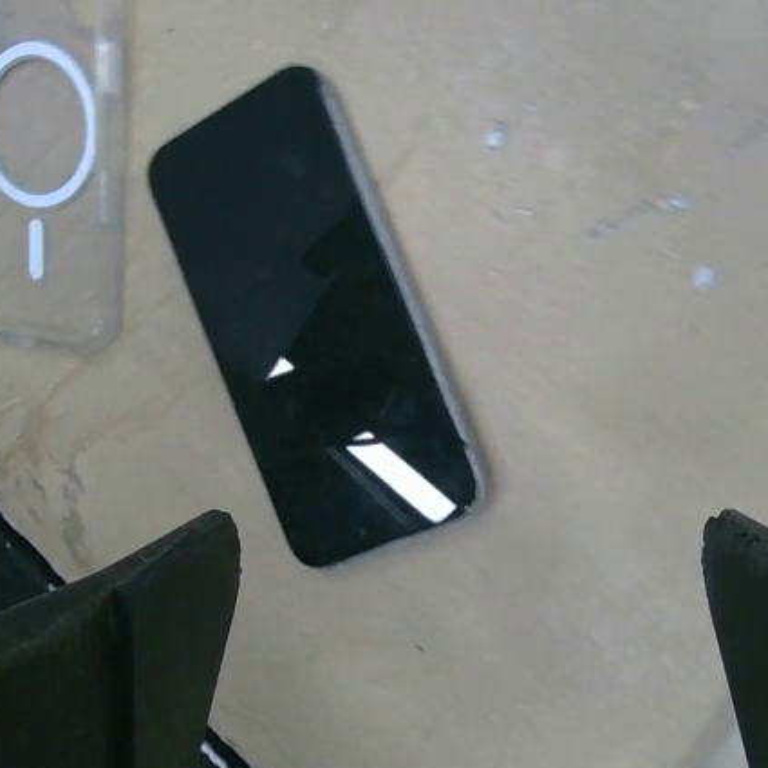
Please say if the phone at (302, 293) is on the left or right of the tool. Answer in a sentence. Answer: The side of the gripper that the phone at (302, 293) is on is the left.
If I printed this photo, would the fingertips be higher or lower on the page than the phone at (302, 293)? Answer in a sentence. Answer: The fingertips are lower in the photo.
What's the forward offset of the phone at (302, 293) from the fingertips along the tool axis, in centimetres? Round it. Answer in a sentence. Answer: The approach depth from the fingertips to the phone at (302, 293) is about 11 centimetres.
